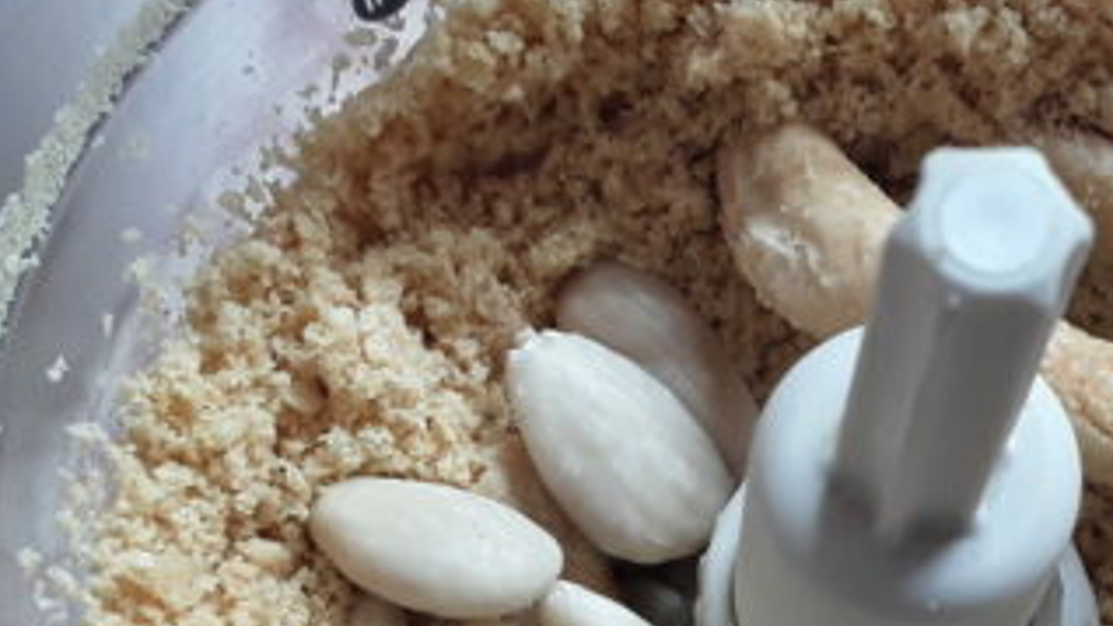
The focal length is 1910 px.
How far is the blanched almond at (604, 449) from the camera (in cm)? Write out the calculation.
Opposite edges: (519, 340), (701, 549)
Physical size ~ 2.4 cm
Size in the image = sqrt((701 - 519)**2 + (549 - 340)**2) = 277 px
Depth = focal length * physical size / size in the image = 1910 * 2.4 / 277 = 16.5 cm
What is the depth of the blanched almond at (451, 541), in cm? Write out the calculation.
Opposite edges: (309, 521), (561, 577)
Physical size ~ 2.1 cm
Size in the image = sqrt((561 - 309)**2 + (577 - 521)**2) = 258 px
Depth = focal length * physical size / size in the image = 1910 * 2.1 / 258 = 15.5 cm
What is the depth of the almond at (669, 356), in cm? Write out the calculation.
Opposite edges: (574, 276), (753, 428)
Physical size ~ 2.1 cm
Size in the image = sqrt((753 - 574)**2 + (428 - 276)**2) = 235 px
Depth = focal length * physical size / size in the image = 1910 * 2.1 / 235 = 17.1 cm
